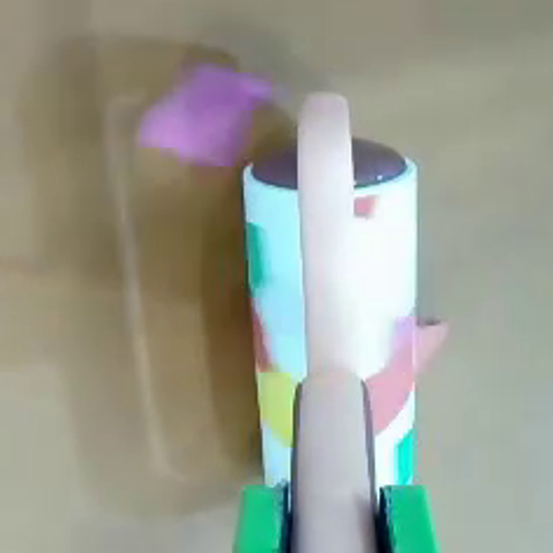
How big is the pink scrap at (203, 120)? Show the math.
Real span: about 2.8 cm
Endpoints: (187, 163), (224, 64)
Span in the image = sqrt((224 - 187)^2 + (163 - 64)^2) = 106 px
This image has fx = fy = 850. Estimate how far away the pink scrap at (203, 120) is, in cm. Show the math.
Depth = focal length * real span / span in the image = 850 * 2.8 / 106 = 22.5 cm
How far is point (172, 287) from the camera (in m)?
0.22
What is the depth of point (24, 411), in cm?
20.1
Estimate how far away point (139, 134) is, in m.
0.20
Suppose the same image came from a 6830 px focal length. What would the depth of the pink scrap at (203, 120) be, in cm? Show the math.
Depth = focal length * real span / span in the image = 6830 * 2.8 / 106 = 180.4 cm
